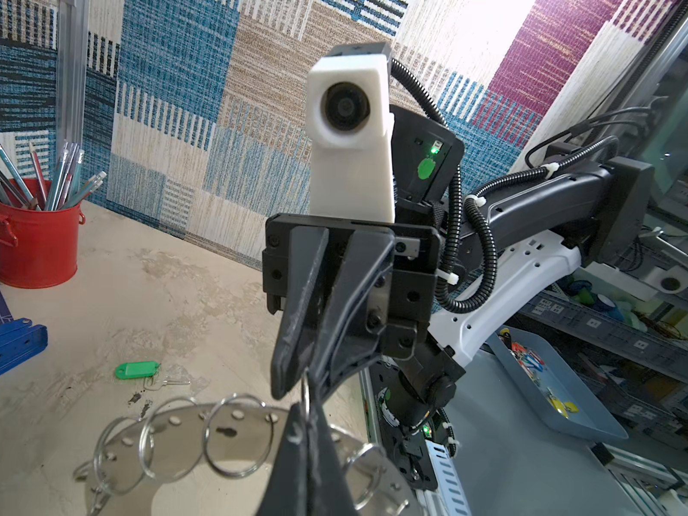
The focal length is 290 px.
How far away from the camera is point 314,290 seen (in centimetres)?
13.0

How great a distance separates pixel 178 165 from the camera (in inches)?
23.80

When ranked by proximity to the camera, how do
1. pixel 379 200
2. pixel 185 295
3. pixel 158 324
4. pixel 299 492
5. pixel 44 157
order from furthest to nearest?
pixel 44 157
pixel 185 295
pixel 158 324
pixel 379 200
pixel 299 492

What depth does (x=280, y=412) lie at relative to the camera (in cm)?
13.8

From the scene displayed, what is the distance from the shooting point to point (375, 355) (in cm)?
16.3

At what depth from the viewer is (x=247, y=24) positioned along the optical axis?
511 millimetres

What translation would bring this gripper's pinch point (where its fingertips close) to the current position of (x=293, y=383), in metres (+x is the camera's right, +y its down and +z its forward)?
(-0.005, -0.004, 0.013)

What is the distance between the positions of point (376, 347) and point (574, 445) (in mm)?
728

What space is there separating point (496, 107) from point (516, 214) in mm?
391

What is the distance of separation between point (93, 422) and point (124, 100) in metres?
0.580

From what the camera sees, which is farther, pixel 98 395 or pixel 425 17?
pixel 425 17

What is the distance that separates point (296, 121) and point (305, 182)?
0.121 meters

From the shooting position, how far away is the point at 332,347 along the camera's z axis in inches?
4.19

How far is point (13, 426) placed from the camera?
23.6cm

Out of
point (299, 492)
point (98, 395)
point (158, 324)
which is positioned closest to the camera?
point (299, 492)

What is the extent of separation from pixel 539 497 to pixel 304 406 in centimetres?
59.9

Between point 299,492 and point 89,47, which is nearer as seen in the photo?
point 299,492

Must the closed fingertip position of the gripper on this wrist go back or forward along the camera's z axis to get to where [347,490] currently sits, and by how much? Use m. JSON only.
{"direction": "back", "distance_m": 0.030}

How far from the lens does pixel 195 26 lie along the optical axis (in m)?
0.504

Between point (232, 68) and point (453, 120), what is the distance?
17.87 inches

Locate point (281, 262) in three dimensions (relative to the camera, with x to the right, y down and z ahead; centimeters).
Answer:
(-3.9, 0.2, 17.1)

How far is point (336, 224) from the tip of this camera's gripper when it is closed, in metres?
0.096

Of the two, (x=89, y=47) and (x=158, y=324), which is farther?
(x=89, y=47)

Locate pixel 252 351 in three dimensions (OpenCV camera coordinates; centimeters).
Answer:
(-15.1, 14.0, 45.2)

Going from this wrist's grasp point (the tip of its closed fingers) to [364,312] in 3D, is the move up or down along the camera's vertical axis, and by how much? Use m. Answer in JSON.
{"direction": "up", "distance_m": 0.022}

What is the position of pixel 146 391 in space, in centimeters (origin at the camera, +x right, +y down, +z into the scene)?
(-24.0, 15.1, 32.4)

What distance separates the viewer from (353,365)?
0.480 feet
